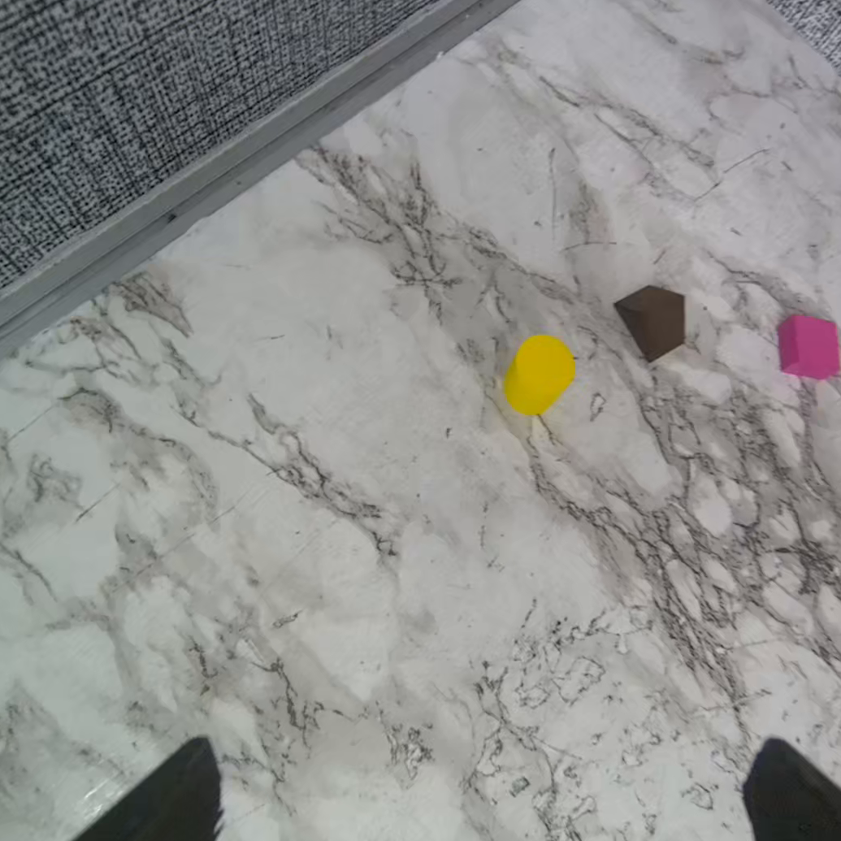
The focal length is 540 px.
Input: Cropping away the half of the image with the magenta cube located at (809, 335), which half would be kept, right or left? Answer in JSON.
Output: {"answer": "left"}
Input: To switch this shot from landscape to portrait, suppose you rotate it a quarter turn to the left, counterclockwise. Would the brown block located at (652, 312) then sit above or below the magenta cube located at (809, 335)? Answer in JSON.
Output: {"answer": "below"}
